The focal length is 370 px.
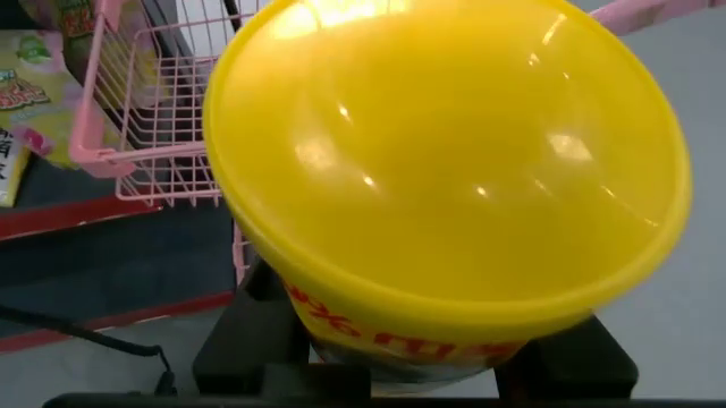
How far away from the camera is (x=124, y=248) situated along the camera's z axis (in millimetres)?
931

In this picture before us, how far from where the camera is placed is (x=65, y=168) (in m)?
0.58

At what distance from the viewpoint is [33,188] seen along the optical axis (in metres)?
0.57

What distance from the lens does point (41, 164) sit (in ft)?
1.91

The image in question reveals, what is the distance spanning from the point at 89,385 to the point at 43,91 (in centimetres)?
77.8

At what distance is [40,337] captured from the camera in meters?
0.90

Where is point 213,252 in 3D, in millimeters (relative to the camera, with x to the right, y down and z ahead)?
(-360, 112, 928)

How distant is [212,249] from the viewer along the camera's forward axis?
93.0cm

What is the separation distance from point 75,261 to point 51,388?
305mm

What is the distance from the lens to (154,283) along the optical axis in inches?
35.35

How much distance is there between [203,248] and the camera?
93.1 centimetres

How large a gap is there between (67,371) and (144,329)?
0.18 metres

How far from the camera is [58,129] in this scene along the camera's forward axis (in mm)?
522

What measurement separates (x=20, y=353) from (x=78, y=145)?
0.92m

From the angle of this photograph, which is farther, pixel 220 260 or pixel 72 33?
pixel 220 260

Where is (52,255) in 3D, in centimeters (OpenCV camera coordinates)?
(-75.5, 11.8, 92.2)

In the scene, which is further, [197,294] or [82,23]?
[197,294]

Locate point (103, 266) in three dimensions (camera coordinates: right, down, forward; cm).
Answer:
(-62.3, 14.5, 91.3)

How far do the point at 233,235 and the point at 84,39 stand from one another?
515 millimetres

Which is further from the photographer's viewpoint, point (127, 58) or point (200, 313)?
point (200, 313)

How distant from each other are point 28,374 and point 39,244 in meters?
0.31
